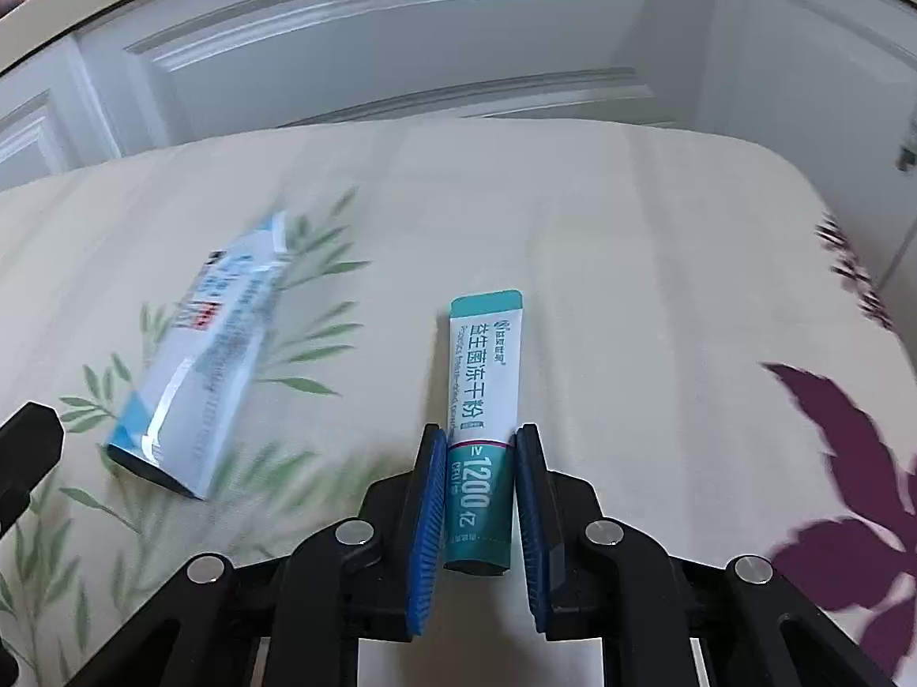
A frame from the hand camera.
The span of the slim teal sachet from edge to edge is 16 mm.
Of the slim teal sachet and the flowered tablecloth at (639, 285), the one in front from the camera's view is the slim teal sachet.
